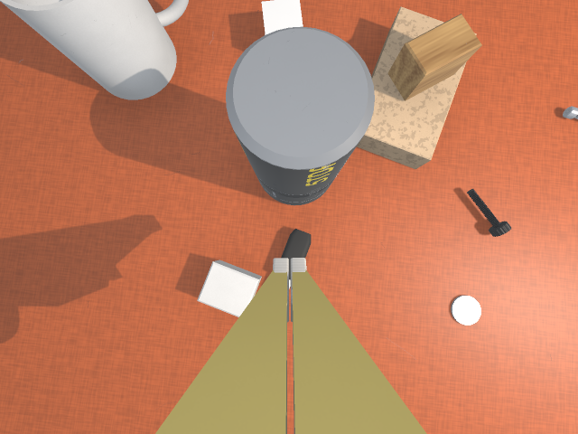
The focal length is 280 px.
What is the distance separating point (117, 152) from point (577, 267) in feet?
1.315

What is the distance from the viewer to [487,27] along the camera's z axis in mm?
252

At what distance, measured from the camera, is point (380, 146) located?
0.223 metres

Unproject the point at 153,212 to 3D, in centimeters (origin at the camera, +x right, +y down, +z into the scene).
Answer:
(-11.5, -0.4, 23.8)

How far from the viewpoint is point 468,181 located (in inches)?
9.41

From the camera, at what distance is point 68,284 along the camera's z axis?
0.764ft

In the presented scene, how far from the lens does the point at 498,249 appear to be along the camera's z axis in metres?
0.233

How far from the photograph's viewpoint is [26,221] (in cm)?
23.8

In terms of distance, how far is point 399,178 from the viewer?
0.240m

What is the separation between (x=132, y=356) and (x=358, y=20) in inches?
13.77

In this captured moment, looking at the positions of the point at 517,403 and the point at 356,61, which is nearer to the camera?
the point at 356,61

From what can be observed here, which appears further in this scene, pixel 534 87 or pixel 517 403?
pixel 534 87

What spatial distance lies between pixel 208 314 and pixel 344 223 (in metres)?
0.136

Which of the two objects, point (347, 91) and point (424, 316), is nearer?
point (347, 91)

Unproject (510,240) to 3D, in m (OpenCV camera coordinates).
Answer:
(0.186, 0.020, 0.234)

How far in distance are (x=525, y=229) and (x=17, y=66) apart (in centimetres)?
46.7

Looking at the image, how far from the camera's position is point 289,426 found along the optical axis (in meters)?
0.221
